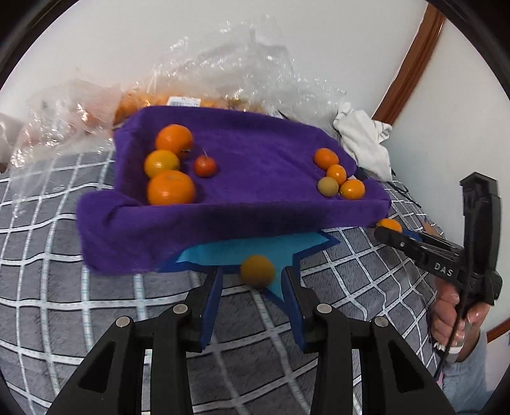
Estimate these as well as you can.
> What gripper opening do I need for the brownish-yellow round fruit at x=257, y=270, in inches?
1.0 in
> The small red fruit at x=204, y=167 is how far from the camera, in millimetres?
191 mm
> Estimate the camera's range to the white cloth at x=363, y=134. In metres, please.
0.351 m
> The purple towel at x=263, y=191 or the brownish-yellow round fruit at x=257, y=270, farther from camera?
the purple towel
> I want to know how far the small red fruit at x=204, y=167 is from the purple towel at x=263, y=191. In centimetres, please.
6.8 cm
